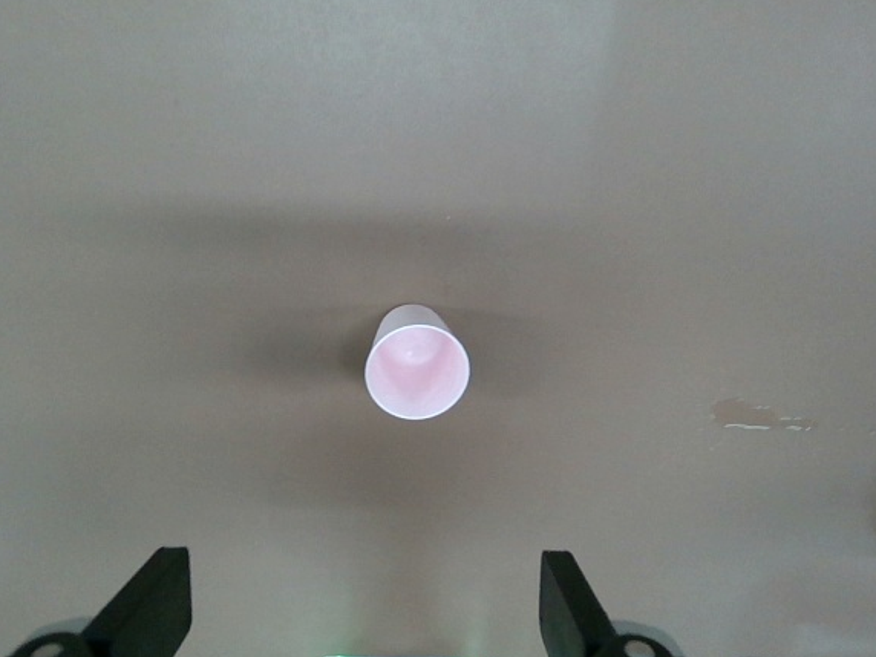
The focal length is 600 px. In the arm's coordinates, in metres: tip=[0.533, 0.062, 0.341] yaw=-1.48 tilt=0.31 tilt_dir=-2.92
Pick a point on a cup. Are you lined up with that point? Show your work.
Cup: pixel (417, 371)
Where the gripper would land: (373, 250)
Gap right in the picture ≈ 0.033 m
Gap up in the picture ≈ -0.098 m
Picture right, in the arm's axes = (cos(yaw), sin(yaw)) = (cos(-1.48), sin(-1.48)) = (0.091, -0.996)
Picture up, in the arm's axes = (-sin(yaw), cos(yaw)) = (0.996, 0.091)
Move = gap right × picture right + gap up × picture up = 0.033 × (0.091, -0.996) + (-0.098) × (0.996, 0.091) = (-0.095, -0.042) m
New position = tip + move = (0.533, 0.062) + (-0.095, -0.042) = (0.438, 0.020) m
Distance to move = √((-0.095)² + (-0.042)²) = 0.104 m
Lined up (within 0.02 m)? 0.104 ≥ 0.02, so no
